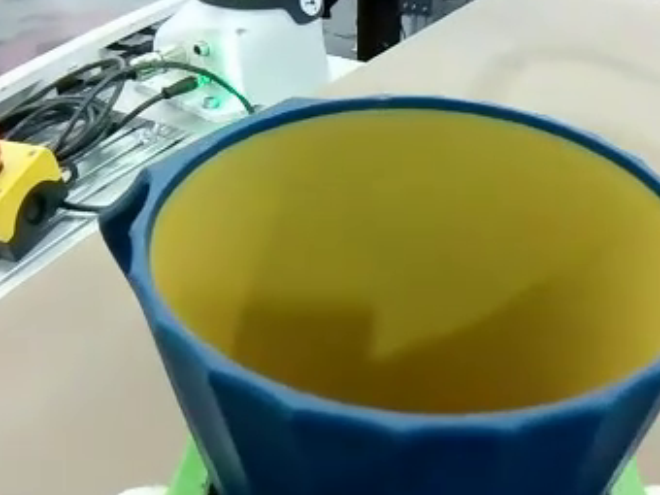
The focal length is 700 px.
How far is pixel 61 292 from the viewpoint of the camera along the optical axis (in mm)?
266

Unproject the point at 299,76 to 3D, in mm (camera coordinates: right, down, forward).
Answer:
(-32, -169, 685)

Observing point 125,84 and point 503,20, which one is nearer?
point 503,20

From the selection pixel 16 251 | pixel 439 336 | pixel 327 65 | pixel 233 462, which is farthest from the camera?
pixel 327 65

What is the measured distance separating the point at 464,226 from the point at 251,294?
0.039 metres

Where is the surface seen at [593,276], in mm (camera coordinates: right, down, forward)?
(42, 5, 108)

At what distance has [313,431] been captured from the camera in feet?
0.210

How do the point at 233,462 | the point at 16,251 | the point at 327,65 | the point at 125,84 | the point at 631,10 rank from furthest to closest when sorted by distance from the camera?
the point at 327,65 > the point at 125,84 > the point at 631,10 > the point at 16,251 > the point at 233,462

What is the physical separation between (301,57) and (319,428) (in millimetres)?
643

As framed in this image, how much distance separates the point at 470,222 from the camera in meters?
0.122

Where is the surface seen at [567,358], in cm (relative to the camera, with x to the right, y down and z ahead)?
(4.1, 1.9, 11.5)

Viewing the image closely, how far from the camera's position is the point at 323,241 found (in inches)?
4.83

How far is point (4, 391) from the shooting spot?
22.3cm

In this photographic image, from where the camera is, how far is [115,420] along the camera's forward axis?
21.4 centimetres

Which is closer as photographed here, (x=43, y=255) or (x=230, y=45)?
(x=43, y=255)

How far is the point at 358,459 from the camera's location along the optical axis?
0.211 ft

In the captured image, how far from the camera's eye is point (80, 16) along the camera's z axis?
0.820m

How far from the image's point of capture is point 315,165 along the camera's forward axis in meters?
0.115

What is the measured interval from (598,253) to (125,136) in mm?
628

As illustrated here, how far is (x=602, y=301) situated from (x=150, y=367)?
0.552 feet

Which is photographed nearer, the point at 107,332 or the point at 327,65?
the point at 107,332

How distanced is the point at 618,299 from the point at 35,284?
0.237 meters

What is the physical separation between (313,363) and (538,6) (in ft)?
1.755
